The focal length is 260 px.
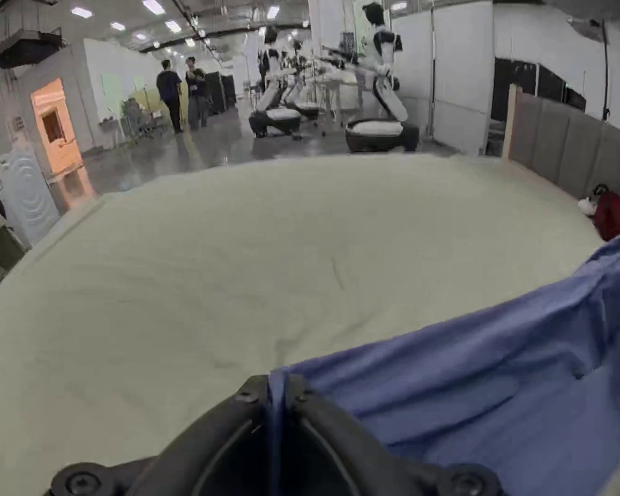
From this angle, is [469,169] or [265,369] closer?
[265,369]

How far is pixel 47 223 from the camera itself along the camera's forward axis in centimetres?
159.3

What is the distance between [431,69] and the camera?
8.747ft

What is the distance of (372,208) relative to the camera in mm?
588

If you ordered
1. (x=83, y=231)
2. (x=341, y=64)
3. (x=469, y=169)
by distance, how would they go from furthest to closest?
(x=341, y=64) > (x=469, y=169) > (x=83, y=231)

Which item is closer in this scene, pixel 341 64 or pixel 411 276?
pixel 411 276

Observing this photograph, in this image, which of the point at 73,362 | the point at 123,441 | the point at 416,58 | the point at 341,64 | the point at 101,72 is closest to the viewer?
the point at 123,441

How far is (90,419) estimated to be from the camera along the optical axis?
0.19 m

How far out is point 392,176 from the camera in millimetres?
772

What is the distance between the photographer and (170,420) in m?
0.21

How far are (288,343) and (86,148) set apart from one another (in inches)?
292.59

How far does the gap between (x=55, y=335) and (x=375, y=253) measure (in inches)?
22.33

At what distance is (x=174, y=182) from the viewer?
0.82 metres

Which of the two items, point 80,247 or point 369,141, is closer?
point 80,247

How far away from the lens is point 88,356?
25.7 centimetres

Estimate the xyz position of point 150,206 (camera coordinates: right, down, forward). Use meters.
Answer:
(-0.452, -0.125, 0.659)

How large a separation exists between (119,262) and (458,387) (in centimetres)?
58.4

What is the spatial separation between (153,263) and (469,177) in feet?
3.14

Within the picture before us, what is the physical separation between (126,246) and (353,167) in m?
0.70

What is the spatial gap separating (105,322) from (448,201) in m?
0.78

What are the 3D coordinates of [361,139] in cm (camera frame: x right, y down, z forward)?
(50.2, -100.7, 233.3)

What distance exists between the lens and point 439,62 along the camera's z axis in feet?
8.14

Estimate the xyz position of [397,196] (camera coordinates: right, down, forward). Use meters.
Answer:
(0.224, -0.131, 0.647)
